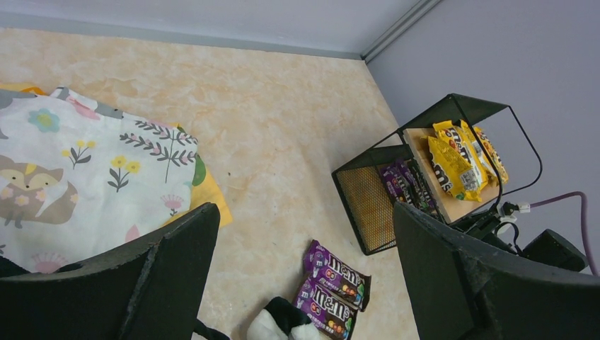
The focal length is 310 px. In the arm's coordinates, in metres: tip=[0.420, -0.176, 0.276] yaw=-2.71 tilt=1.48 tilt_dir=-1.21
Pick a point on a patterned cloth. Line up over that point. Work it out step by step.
Patterned cloth: pixel (96, 166)
Spot straight below the gripper: (165, 296)
Offset right in the image ≈ -0.103 m
Offset up in the image ≈ 0.107 m
Image right, in the arm's axes = (cos(yaw), sin(yaw)) = (cos(-2.71), sin(-2.71)) = (-0.908, -0.418)
Image up, in the arm's axes = (-sin(yaw), cos(yaw)) = (0.418, -0.908)
Move = offset right × image right + offset up × image up = -0.103 × (-0.908, -0.418) + 0.107 × (0.418, -0.908) = (0.138, -0.054) m
New position = tip + move = (0.420, -0.176) + (0.138, -0.054) = (0.558, -0.230) m
Length of the move = √(0.138² + (-0.054)²) = 0.148 m
Lined up before the move (within 0.02 m)? 0.148 ≥ 0.02, so no
